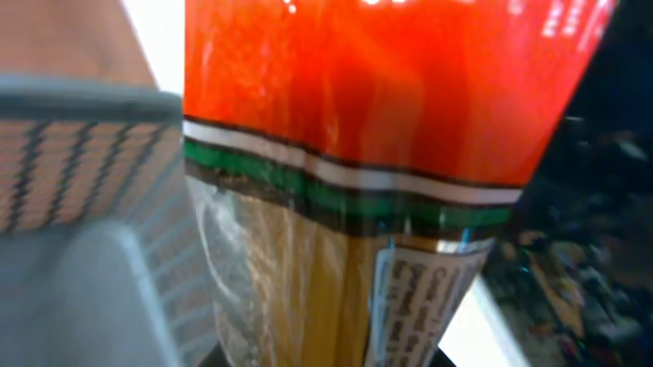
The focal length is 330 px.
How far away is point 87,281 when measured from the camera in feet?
1.375

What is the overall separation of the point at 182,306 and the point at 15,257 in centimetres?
19.0

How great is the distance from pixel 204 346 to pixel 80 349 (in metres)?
0.140

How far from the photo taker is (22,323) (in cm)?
36.3

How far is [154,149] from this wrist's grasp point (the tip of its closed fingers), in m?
0.334

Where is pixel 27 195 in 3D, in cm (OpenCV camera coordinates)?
(-29.5, 1.3, 32.6)

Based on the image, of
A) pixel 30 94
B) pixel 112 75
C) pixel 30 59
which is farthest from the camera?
pixel 112 75

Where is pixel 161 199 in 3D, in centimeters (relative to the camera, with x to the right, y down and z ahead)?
(-20.2, 2.2, 41.3)

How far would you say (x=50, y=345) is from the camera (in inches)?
14.60

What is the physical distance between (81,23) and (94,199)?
48.5 cm

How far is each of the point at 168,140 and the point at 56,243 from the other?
0.206 m

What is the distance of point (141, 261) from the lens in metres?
0.460

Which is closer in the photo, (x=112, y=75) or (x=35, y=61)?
(x=35, y=61)

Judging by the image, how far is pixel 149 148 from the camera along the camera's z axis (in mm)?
358

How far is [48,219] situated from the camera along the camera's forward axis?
0.377 metres

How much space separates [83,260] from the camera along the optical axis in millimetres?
424

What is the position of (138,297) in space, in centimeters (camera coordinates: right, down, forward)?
(-25.5, 15.9, 45.2)

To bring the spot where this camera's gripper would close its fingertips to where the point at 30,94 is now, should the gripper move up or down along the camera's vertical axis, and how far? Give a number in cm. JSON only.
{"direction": "up", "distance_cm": 10.2}

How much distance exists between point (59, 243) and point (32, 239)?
2.8cm

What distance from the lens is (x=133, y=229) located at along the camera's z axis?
0.455 meters

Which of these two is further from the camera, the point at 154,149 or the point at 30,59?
the point at 30,59

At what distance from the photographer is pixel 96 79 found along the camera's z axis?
62.2 cm

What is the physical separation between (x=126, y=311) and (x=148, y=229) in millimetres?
112

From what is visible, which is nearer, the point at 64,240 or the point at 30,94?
the point at 30,94

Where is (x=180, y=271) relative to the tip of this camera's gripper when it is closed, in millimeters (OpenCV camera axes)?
(-184, 80, 328)

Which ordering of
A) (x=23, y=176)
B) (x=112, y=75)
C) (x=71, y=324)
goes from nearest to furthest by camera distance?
(x=23, y=176) < (x=71, y=324) < (x=112, y=75)
